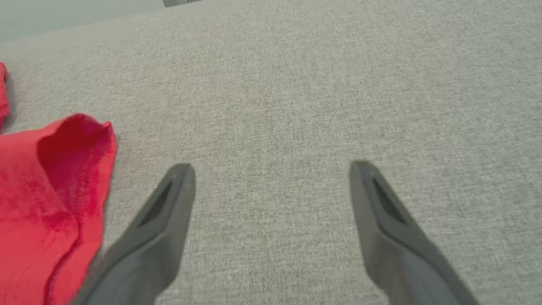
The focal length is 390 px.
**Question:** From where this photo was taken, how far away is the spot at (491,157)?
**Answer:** The distance between the lens and the spot at (491,157) is 180 mm.

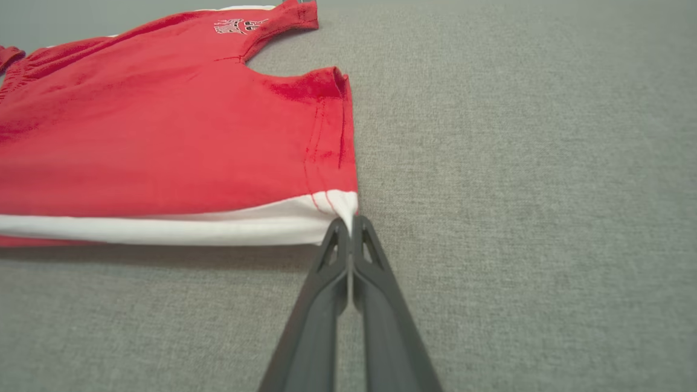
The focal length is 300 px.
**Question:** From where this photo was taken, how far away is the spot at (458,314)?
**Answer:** The distance between the lens and the spot at (458,314) is 119 mm.

